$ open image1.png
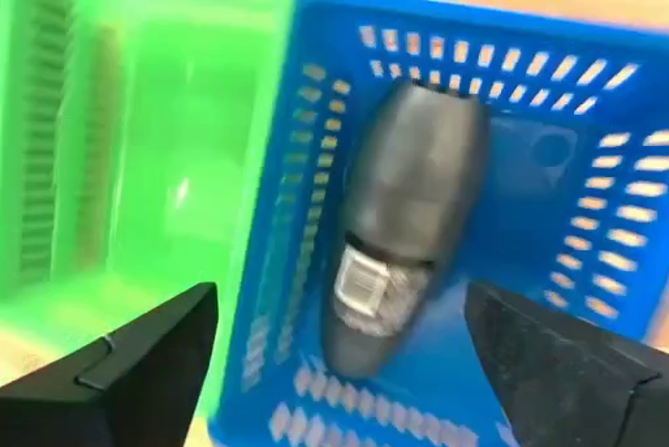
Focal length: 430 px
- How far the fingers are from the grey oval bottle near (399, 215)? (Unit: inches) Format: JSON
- {"result_in": 1.8}
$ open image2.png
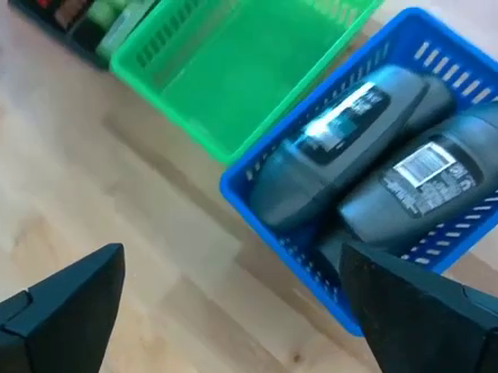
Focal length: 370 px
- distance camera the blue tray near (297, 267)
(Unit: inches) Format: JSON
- {"result_in": 7.6}
